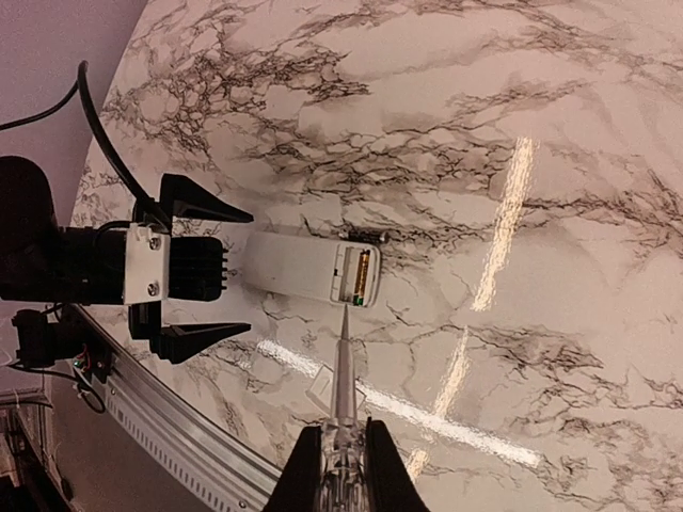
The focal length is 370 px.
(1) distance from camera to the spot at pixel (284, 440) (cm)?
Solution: It's roughly 33.4cm from the lens.
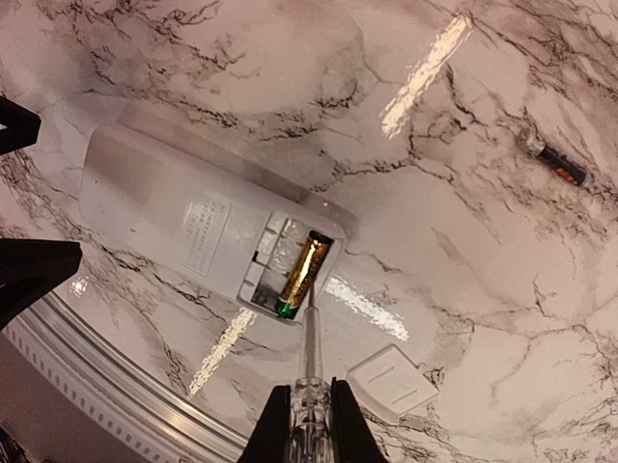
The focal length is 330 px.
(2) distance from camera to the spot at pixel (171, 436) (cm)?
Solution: It's roughly 22.1cm from the lens.
